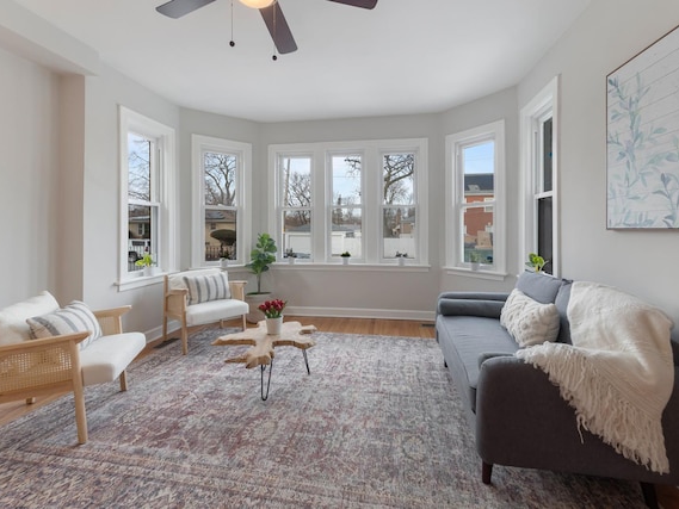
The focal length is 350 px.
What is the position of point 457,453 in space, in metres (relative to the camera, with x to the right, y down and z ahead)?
(0.65, 1.09, 1.91)

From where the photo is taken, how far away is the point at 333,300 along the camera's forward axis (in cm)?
506

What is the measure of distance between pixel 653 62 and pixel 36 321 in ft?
12.5

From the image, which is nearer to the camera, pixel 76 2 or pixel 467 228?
pixel 76 2

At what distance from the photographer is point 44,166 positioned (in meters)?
3.08

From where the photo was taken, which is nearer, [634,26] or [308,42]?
[634,26]

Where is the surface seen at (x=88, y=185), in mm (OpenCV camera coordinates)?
(-2308, -638, 3238)

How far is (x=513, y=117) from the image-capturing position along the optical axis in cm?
384

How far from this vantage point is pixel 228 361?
2.38 m

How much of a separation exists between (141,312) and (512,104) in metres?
4.72

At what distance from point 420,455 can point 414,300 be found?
3036 mm

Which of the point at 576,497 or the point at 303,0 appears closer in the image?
the point at 576,497

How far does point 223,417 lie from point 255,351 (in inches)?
18.1

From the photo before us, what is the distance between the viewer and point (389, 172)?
495cm

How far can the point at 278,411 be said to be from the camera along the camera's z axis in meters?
2.37

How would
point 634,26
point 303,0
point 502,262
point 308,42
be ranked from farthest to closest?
1. point 502,262
2. point 308,42
3. point 303,0
4. point 634,26

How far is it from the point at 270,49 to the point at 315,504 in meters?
3.35

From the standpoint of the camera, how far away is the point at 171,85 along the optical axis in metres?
3.85

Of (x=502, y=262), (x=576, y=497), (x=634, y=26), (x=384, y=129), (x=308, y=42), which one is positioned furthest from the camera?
(x=384, y=129)

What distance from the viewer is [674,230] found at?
5.59 feet

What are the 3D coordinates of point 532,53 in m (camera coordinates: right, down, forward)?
(1.74, -1.81, 3.12)

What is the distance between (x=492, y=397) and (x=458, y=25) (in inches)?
106

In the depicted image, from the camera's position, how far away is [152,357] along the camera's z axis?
136 inches
